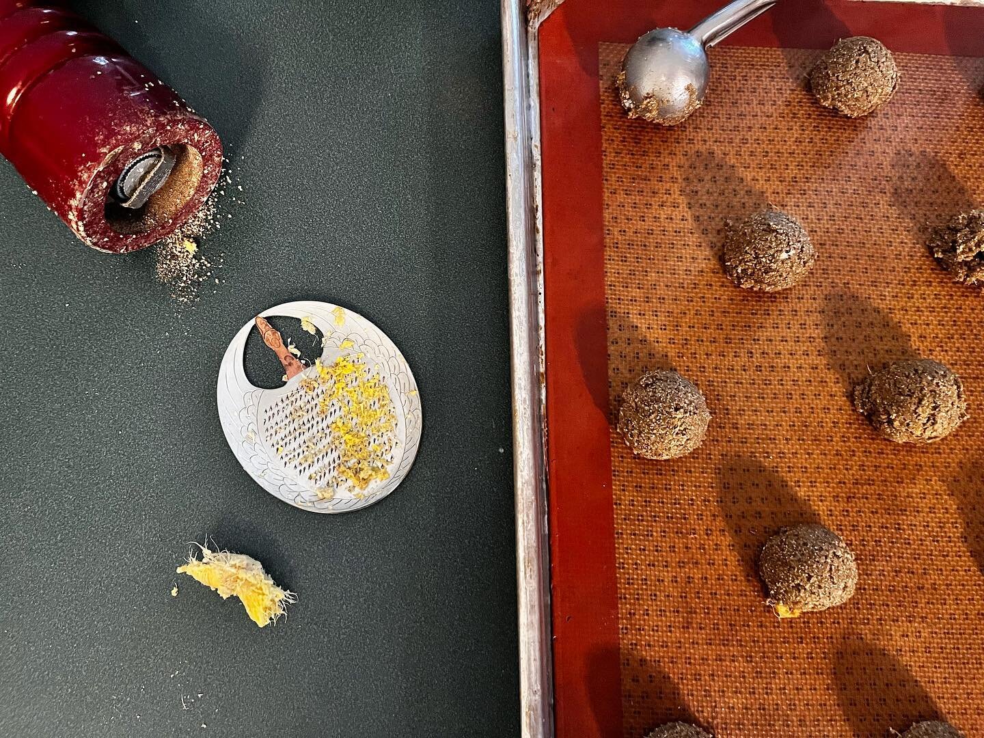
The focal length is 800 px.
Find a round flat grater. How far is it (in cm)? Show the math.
Pixel: (320, 411)
Edges: (270, 309), (365, 506)
Size in pixels = √((365 − 270)² + (506 − 309)²) = 219 px
True size ≈ 9.1 cm
Distance = focal length × true size ÷ size in pixels = 800 × 9.1 ÷ 219 = 33.2 cm
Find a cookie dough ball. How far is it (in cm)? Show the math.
Pixel: (912, 402)
Edges: (854, 398), (966, 404)
Size in pixels = √((966 − 854)² + (404 − 398)²) = 112 px
True size ≈ 4.1 cm
Distance = focal length × true size ÷ size in pixels = 800 × 4.1 ÷ 112 = 29.3 cm
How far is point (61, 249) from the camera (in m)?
0.352
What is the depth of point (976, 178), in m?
0.324
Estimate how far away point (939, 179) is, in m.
0.323
